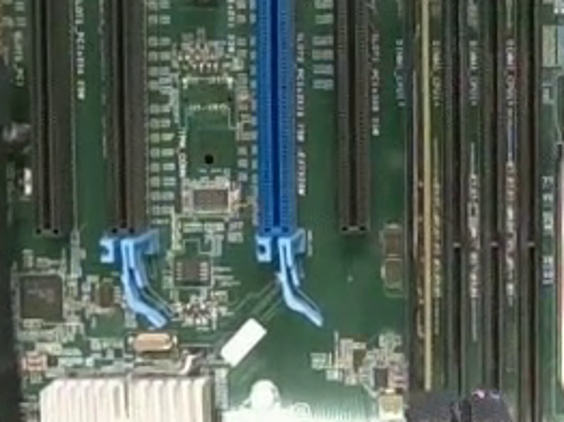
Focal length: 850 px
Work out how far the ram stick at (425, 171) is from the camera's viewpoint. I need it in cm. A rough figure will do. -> About 23 cm.
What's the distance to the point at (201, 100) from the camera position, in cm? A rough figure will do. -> 24 cm.
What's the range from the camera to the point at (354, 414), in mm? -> Roughly 242 mm.
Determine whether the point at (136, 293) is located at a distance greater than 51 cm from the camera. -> No.
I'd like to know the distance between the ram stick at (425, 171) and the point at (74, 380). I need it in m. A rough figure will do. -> About 0.11 m.
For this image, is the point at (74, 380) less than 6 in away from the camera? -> No.
